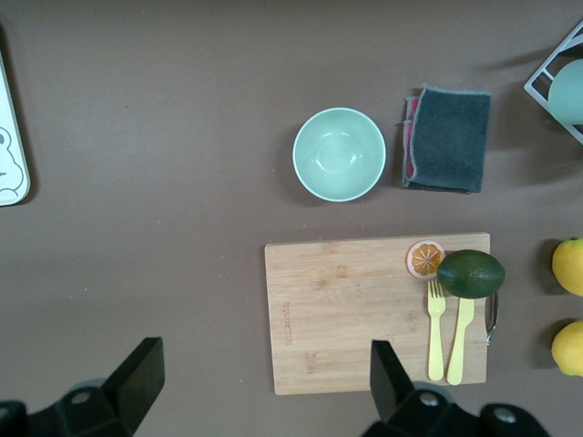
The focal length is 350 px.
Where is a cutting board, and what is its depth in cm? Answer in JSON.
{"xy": [341, 295], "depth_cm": 52.0}
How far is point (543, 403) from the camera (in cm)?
56.0
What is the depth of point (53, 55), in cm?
48.6
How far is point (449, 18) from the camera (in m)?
0.479
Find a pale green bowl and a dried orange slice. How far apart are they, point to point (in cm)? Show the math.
Pale green bowl: at (339, 146), depth ≈ 49.1 cm
Dried orange slice: at (425, 254), depth ≈ 50.6 cm
Offset in the image plane ≈ 19.8 cm
Depth offset = 50.6 - 49.1 = 1.5 cm
Distance = √(offset in the image plane² + depth offset²) = √(19.8² + 1.5²) = 19.9 cm
